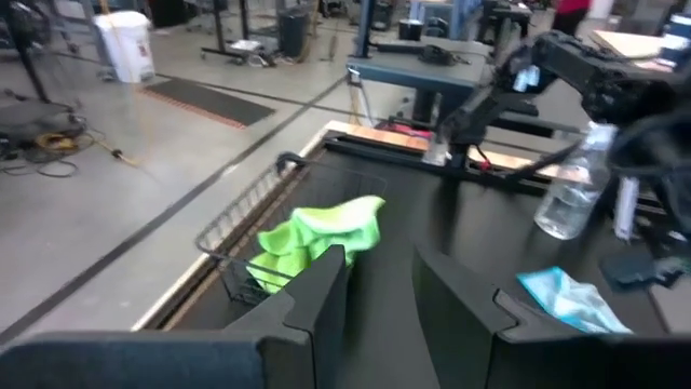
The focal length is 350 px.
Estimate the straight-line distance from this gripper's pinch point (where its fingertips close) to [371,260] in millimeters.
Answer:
548

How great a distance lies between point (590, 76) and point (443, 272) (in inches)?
17.80

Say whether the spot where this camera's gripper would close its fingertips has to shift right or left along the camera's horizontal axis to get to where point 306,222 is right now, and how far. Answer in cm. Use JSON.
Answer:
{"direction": "left", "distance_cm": 8.0}

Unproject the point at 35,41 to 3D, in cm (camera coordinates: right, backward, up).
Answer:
(-224.1, -247.5, 111.5)

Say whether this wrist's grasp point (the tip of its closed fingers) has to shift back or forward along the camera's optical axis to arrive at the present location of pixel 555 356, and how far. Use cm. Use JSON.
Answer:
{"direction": "back", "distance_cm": 6.7}

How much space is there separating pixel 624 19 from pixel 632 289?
17.361 ft

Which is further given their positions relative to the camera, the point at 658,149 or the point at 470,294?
the point at 658,149

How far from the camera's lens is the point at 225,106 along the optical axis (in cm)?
335.6

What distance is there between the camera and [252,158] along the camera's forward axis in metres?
2.612

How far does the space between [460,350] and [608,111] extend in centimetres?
40.6

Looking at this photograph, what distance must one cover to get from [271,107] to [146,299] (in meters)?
2.287

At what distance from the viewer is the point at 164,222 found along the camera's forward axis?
1982 mm

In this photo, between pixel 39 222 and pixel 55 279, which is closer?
pixel 55 279

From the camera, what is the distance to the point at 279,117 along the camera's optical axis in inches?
127.83

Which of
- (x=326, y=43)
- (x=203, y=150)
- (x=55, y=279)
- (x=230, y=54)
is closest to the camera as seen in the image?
(x=55, y=279)

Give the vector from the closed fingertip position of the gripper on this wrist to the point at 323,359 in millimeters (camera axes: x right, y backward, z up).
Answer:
(-15, 42, -12)

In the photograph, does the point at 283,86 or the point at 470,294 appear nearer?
the point at 470,294

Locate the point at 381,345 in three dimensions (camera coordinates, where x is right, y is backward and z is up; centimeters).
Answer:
(4.8, -51.2, -21.6)

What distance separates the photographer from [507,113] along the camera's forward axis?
1130 mm

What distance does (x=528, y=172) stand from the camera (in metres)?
0.853

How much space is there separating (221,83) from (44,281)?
9.193 ft

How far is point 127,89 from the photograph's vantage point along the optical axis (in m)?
3.570

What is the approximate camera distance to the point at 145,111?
315.5 centimetres

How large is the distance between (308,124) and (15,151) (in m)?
2.156

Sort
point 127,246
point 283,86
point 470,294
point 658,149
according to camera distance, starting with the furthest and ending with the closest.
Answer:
1. point 283,86
2. point 127,246
3. point 658,149
4. point 470,294

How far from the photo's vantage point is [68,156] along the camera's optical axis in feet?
8.174

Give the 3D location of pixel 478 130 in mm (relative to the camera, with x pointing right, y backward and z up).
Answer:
(304, -814, 158)
